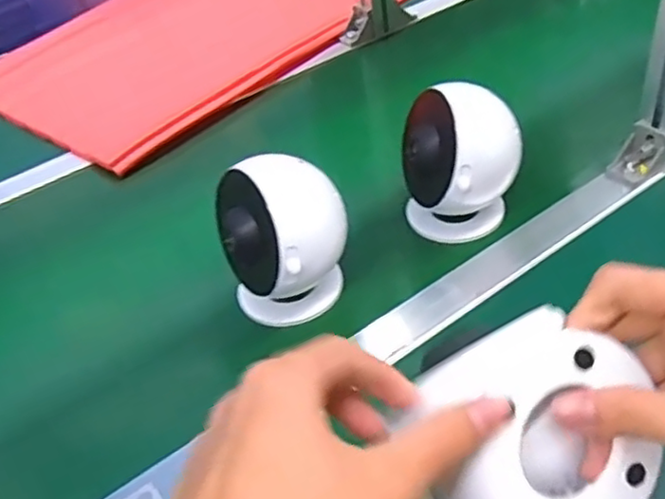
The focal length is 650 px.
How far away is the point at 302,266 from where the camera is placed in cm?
46.1

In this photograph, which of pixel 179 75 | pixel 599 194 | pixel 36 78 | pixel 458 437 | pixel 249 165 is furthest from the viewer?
pixel 179 75

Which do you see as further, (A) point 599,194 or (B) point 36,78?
(B) point 36,78

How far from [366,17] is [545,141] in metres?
1.171

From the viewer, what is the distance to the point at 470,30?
174.9 cm

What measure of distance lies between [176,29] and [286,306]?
0.730 meters

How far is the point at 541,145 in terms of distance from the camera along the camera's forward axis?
1.868 m

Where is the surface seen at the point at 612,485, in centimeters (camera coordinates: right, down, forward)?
(11.3, 9.5, 25.7)

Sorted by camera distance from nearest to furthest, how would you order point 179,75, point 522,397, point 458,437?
1. point 458,437
2. point 522,397
3. point 179,75

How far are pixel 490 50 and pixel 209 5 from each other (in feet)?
3.044

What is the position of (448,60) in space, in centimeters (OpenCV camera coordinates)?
(32.1, -52.5, 178.4)

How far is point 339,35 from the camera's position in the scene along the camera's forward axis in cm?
85.9

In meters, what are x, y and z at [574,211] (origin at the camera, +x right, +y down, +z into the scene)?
(0.234, -0.037, 0.615)

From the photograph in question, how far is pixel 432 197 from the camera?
0.535m

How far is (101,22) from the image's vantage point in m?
1.017

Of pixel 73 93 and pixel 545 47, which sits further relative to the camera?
pixel 545 47

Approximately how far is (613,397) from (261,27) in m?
1.023

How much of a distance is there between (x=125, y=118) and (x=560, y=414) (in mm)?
937

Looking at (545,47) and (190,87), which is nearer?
(190,87)

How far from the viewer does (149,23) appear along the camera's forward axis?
3.485ft

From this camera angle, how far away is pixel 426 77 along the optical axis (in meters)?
1.813

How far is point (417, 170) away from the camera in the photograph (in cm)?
55.2

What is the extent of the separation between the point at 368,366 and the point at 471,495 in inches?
2.47
